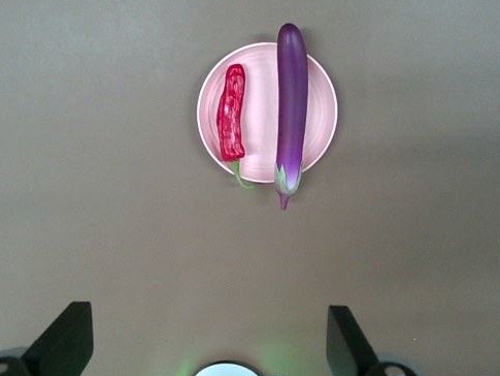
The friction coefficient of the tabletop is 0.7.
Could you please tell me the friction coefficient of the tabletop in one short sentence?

The friction coefficient of the tabletop is 0.7.

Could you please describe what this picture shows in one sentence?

A red chili pepper and a long purple eggplant lie on a pink plate on a plain grayish surface, with dark gripper fingers at the bottom of the view.

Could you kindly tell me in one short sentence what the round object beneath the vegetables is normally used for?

It is normally used for serving or holding food.

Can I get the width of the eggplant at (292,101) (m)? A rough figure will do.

Somewhere near 0.04 meters.

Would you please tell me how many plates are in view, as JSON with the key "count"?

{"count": 1}

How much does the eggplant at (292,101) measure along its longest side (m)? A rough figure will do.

0.23 meters.

